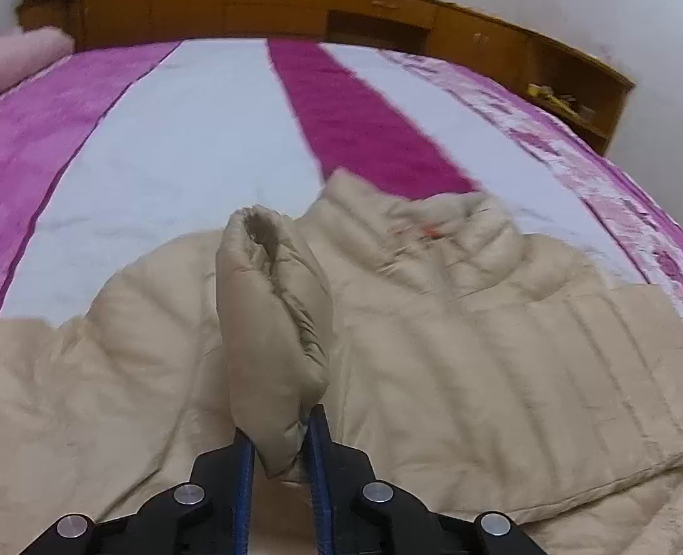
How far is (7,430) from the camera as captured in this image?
0.367 ft

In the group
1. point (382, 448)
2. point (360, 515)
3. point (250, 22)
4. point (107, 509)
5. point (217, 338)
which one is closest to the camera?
point (360, 515)

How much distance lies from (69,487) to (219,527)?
0.101 m

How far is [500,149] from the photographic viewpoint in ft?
1.831

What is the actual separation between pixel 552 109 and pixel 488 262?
6.338ft

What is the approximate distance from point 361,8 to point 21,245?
80.90 inches

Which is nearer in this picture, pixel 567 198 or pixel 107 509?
pixel 107 509

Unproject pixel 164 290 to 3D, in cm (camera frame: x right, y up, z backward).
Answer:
(-10.2, -0.6, -20.8)

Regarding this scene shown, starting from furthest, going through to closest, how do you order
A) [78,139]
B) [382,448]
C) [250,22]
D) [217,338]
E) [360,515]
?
[250,22] > [78,139] > [217,338] > [382,448] > [360,515]

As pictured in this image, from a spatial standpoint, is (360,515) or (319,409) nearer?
(360,515)

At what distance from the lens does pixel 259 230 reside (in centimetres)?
13.2

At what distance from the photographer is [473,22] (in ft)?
5.595

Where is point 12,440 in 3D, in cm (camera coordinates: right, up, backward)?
(-14.0, -6.8, -11.0)

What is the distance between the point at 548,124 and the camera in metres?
0.890

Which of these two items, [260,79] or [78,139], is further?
[260,79]

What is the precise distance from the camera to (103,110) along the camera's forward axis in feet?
1.606

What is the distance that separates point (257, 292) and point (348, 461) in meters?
0.055

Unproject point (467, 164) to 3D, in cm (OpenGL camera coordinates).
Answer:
(16.7, 15.0, -47.4)

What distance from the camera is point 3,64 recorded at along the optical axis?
60.3 centimetres

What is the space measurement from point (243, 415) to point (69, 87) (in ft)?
2.918

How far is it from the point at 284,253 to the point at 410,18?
7.272ft

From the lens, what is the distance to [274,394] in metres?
0.106

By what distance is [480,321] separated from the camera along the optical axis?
228 mm
